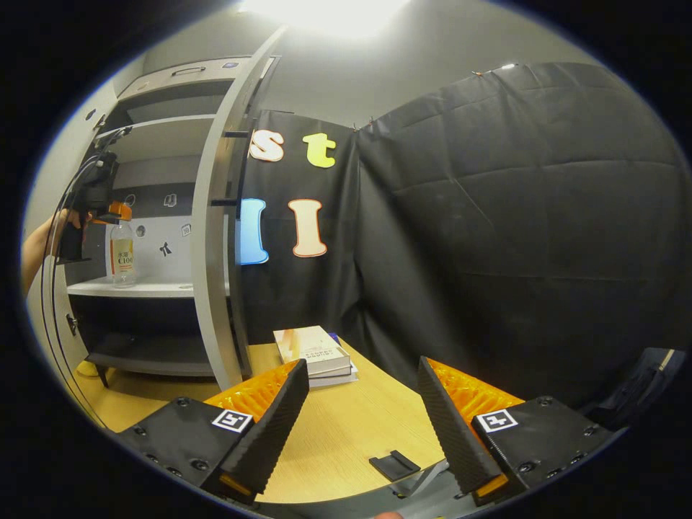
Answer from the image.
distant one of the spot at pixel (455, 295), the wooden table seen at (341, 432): The spot at pixel (455, 295).
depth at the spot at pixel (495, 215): 625 mm.
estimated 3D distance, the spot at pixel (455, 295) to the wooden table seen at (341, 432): 664 mm.
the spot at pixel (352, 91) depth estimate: 1287 mm.
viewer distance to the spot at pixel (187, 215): 629 mm.
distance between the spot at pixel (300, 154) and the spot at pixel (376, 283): 863 mm.
